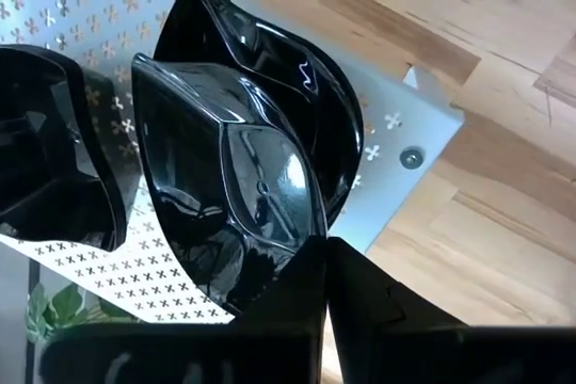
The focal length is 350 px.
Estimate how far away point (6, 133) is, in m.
0.17
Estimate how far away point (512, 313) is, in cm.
32.3
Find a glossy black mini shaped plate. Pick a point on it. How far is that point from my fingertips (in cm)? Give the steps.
Where the fingertips would meet: at (330, 255), depth ≈ 11.0 cm
Glossy black mini shaped plate: at (34, 176), depth ≈ 18.3 cm
Ahead = object depth - fingertip depth = 18.3 - 11.0 = 7.3 cm
Right of the fingertips ≈ -15.2 cm
Down from the fingertips ≈ -2.9 cm
Distance = √(ahead² + right² + down²) = √(7.3² + (-15.2)² + (-2.9)²) = 17.1 cm
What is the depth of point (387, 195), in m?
0.15
